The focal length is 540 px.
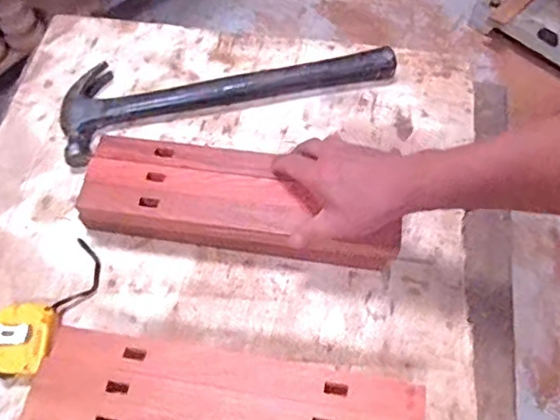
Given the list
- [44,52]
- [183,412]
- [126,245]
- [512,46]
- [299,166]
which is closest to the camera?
[183,412]

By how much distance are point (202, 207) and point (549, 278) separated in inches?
43.22

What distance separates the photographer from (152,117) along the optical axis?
660 mm

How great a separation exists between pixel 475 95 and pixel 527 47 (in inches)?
42.25

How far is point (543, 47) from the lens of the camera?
1524 millimetres

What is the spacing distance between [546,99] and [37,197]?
4.611 ft

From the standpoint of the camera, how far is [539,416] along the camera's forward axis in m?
1.158

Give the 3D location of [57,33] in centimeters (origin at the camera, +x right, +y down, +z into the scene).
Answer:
(-30.3, -24.0, 73.2)

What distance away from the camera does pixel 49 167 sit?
0.637 m

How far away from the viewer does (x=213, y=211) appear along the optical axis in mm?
532

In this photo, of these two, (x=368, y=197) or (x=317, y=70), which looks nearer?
(x=368, y=197)

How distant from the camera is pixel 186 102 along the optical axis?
0.662m

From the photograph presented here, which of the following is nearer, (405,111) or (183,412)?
(183,412)

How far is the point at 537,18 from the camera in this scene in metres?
1.482

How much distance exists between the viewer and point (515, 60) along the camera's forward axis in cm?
158.3

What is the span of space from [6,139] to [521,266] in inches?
46.49

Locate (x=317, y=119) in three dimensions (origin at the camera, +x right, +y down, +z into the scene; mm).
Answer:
(45, -110, 656)

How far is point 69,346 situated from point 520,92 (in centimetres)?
145.2

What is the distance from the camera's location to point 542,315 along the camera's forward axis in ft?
4.178

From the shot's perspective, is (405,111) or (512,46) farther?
(512,46)

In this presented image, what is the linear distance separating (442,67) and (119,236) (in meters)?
0.448

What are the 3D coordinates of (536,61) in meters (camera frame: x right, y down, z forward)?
(0.753, -0.437, 1.579)

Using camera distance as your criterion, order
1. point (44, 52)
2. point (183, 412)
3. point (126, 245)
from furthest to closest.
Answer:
point (44, 52) → point (126, 245) → point (183, 412)
